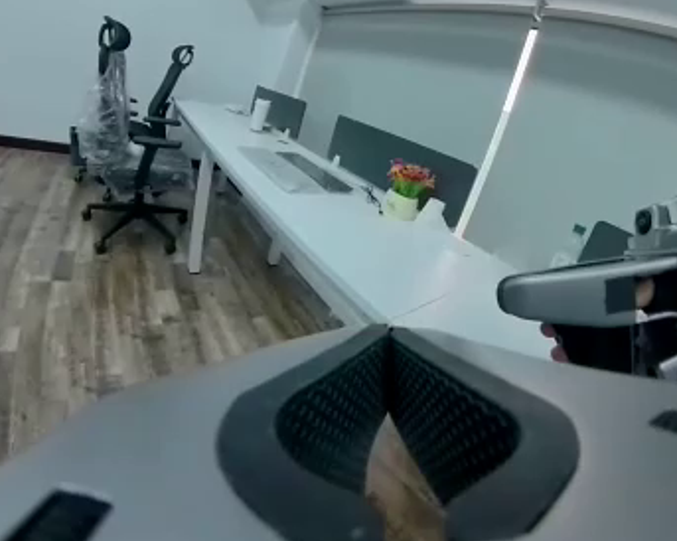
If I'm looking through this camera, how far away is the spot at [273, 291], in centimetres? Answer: 173.0 cm
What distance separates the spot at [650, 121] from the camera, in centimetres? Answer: 59.8 cm
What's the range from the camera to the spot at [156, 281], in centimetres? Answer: 147.5 cm
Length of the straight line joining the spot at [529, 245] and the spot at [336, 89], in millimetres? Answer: 1617 mm
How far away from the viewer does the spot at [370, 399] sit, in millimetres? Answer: 109 mm
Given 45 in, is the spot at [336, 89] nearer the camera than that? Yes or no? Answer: No
